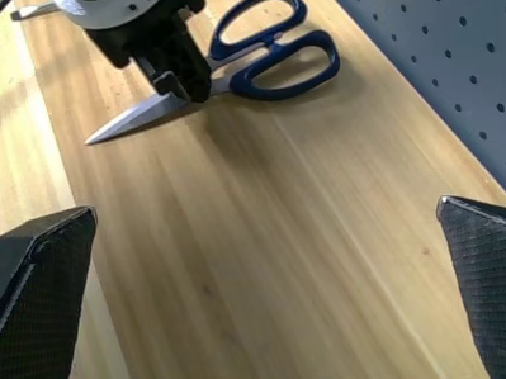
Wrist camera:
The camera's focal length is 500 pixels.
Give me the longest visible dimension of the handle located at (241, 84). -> Roughly 77 mm at its longest.
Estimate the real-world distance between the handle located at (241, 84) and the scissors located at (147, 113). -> ~65 mm
